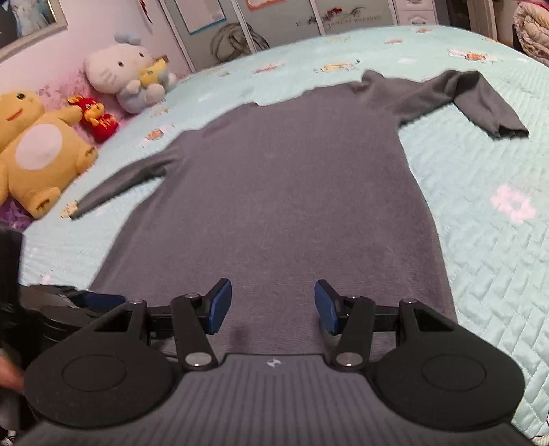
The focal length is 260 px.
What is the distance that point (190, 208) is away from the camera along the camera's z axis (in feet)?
1.11

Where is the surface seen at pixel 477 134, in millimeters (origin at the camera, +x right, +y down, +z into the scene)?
(280, -125, 257)

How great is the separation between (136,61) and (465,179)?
5.381ft

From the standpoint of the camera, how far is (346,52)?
0.74 metres

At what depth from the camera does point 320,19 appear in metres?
1.69

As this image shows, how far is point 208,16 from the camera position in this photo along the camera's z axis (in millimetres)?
1759

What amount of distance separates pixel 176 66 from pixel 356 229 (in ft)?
8.54

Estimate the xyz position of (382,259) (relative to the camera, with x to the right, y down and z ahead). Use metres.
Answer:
(0.085, 0.028, 0.191)

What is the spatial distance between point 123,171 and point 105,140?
817 mm

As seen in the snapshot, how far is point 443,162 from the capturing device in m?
0.24

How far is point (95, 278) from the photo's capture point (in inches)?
11.26

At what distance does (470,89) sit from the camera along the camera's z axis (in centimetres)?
29.8

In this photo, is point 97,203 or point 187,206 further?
point 97,203

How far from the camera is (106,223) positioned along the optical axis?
416 mm

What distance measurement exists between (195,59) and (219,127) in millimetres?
2303

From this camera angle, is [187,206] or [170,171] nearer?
[187,206]

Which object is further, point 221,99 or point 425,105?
point 221,99

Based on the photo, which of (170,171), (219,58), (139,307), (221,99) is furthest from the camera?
(219,58)

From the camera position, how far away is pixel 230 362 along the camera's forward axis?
0.05m

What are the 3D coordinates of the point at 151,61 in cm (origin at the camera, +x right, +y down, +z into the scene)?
(-77.2, -100.2, 120.7)

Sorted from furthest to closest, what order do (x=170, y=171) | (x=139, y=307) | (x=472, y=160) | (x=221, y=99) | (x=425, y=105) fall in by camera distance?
(x=221, y=99) > (x=170, y=171) > (x=425, y=105) > (x=472, y=160) > (x=139, y=307)

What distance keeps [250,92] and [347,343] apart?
721mm

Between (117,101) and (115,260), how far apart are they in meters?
1.40
